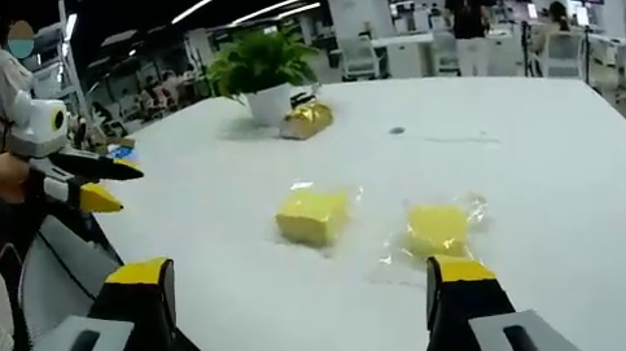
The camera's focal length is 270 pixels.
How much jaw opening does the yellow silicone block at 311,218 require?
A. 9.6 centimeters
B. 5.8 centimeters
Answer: A
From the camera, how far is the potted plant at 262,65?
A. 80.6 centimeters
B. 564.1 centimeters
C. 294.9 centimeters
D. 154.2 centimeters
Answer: A
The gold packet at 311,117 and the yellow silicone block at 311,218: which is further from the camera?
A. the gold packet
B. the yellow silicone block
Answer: A
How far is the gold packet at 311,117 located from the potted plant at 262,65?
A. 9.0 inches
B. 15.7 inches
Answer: A
